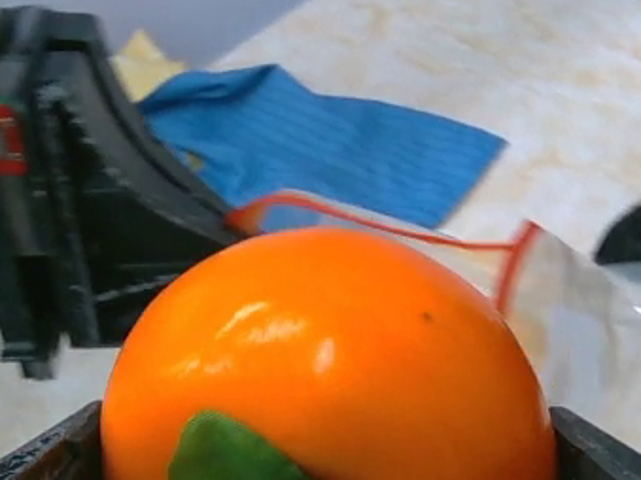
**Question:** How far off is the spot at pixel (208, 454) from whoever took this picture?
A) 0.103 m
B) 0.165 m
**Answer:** A) 0.103 m

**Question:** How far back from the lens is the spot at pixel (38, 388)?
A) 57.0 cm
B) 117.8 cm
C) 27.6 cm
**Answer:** A) 57.0 cm

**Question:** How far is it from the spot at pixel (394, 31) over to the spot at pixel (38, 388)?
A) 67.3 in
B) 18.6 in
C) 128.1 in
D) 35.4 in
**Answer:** B) 18.6 in

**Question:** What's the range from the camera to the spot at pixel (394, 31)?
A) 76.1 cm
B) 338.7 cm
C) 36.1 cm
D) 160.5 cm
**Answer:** A) 76.1 cm

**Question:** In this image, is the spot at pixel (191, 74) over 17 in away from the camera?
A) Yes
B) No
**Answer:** A) Yes

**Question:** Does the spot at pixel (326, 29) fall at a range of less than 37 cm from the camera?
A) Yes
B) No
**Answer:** B) No

